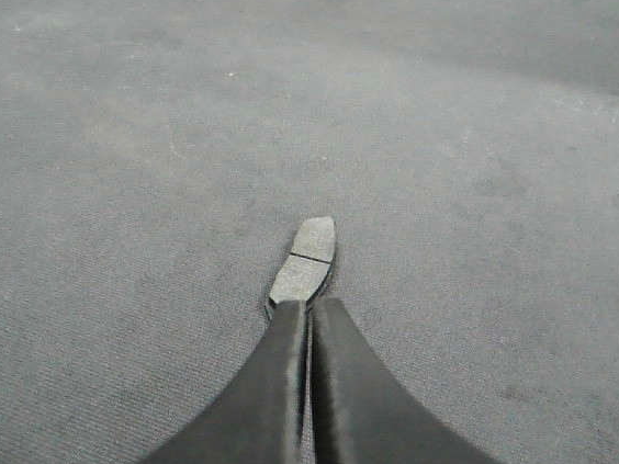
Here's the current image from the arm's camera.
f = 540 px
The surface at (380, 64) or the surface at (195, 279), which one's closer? surface at (195, 279)
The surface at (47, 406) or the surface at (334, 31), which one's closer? surface at (47, 406)
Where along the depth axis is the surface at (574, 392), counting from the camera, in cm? 35.7
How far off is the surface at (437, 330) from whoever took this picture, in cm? 37.0
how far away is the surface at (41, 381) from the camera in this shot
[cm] 34.3
